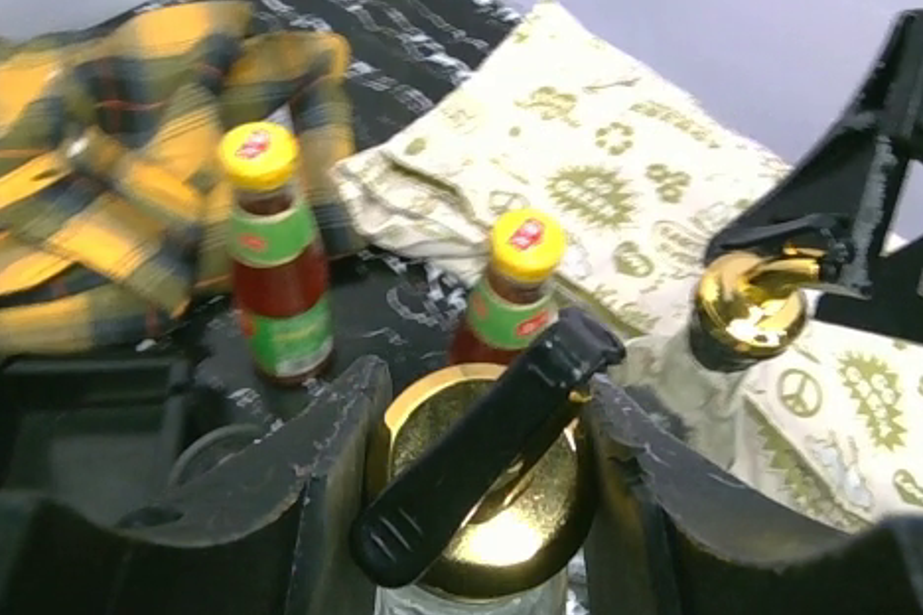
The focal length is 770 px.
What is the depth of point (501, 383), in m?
0.107
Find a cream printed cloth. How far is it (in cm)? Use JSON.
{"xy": [858, 428], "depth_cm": 48.8}
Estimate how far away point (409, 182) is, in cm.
54.0
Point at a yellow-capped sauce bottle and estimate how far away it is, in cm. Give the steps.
Pixel: (281, 274)
Endpoints: (231, 257), (321, 249)
Apparent span = sqrt((321 - 231)**2 + (257 - 249)**2) = 90 px
True span ~ 4.5 cm
Distance = focal length * true span / apparent span = 770 * 4.5 / 90 = 38.5 cm
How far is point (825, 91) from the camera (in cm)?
62.5
